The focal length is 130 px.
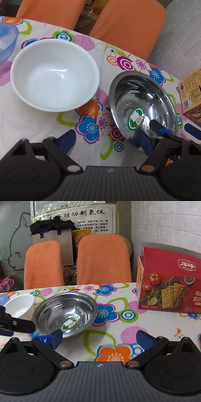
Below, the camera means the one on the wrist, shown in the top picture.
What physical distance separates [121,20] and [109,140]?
0.637 meters

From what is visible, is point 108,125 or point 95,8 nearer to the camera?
point 108,125

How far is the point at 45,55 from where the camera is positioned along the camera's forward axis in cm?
16.9

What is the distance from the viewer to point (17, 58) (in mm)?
127

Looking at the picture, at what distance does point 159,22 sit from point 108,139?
730 mm

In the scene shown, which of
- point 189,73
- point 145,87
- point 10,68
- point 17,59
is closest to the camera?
point 17,59

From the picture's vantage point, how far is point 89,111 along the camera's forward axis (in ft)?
0.624

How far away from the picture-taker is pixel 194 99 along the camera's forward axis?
0.877ft

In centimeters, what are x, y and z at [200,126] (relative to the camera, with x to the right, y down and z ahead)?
(32.1, 8.4, 30.7)

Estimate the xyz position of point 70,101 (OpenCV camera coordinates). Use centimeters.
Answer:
(-4.4, 0.1, 18.2)

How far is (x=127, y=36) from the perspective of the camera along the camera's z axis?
0.640m

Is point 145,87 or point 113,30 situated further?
point 113,30

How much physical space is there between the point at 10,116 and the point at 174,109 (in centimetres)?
26.7

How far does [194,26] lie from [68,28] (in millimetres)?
733

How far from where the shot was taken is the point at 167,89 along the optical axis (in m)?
0.315

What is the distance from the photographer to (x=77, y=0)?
1.537ft

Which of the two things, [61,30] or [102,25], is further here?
[102,25]

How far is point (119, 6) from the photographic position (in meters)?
0.521

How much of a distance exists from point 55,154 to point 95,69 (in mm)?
124

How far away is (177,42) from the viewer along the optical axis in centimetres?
64.6

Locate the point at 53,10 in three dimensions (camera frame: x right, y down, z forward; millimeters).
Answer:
(-258, -465, 502)

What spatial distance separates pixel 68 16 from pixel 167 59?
2.147ft

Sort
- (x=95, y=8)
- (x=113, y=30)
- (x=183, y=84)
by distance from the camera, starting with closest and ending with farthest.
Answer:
(x=183, y=84) < (x=113, y=30) < (x=95, y=8)
